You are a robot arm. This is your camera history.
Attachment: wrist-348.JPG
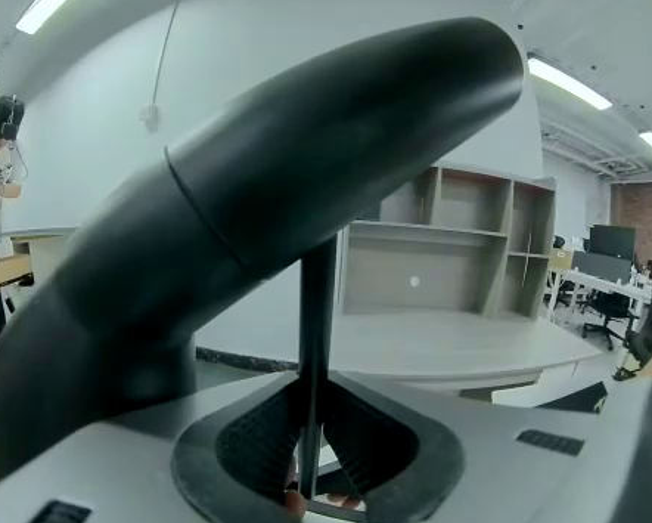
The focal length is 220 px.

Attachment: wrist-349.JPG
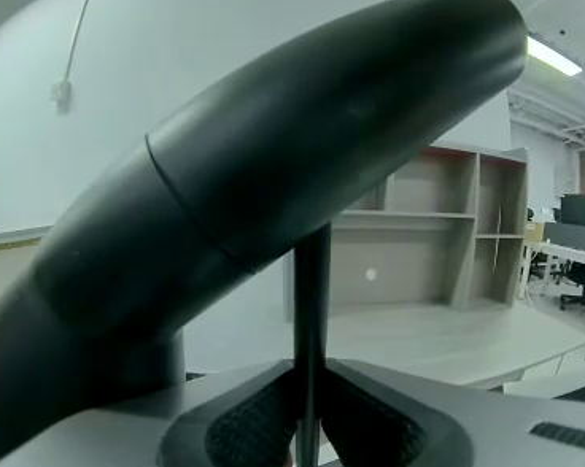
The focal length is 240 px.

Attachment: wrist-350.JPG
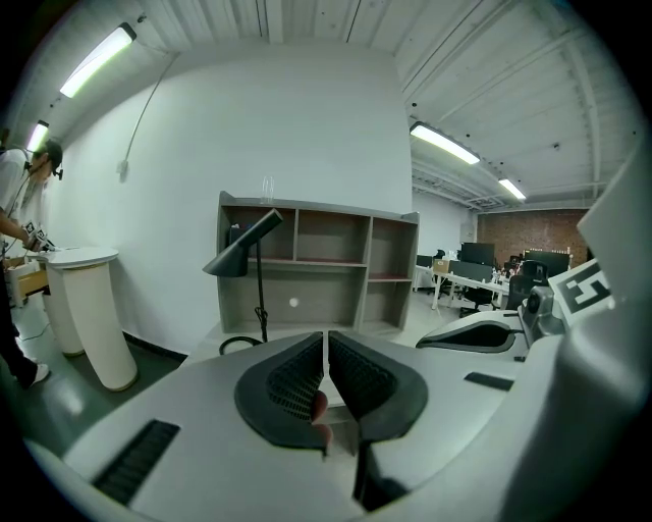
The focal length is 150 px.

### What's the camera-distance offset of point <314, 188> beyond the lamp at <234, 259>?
approx. 274 mm

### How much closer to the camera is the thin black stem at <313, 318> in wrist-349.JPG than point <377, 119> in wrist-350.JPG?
608 mm

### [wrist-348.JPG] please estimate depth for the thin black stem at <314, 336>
approx. 92 mm

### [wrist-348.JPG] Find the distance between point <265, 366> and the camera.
approx. 1022 mm

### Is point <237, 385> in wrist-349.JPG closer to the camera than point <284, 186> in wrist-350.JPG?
yep

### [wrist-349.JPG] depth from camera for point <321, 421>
approx. 95 mm

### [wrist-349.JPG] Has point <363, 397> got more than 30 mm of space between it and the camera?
yep

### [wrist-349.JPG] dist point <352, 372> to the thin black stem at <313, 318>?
approx. 29 mm

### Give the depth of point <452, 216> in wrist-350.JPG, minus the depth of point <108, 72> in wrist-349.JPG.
3020 mm

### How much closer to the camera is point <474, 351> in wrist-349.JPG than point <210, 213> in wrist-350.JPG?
166 mm

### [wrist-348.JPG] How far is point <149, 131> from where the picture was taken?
approx. 860 mm

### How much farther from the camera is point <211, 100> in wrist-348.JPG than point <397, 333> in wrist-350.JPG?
127 mm

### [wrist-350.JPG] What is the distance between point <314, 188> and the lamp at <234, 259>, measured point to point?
approx. 491 mm

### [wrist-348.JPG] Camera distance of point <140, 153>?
approx. 881 mm

